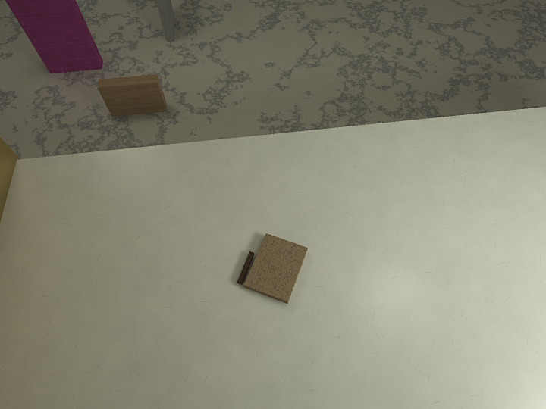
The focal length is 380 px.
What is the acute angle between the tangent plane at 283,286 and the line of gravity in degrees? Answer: 90
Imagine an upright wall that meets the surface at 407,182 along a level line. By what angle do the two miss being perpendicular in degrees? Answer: 0
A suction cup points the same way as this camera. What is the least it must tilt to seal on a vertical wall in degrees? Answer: 59
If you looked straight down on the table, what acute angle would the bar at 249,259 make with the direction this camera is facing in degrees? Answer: 18
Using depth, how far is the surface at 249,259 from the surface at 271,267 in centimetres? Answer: 5.3
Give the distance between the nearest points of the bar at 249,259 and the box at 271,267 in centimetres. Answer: 0.6
